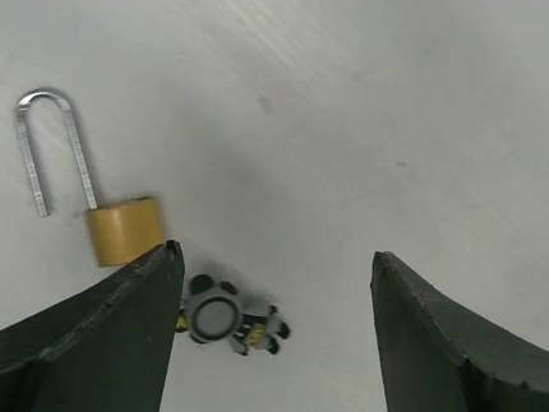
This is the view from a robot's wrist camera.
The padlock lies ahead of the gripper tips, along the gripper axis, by 5.9 centimeters.
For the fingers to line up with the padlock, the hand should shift 6.8 centimeters to the left.
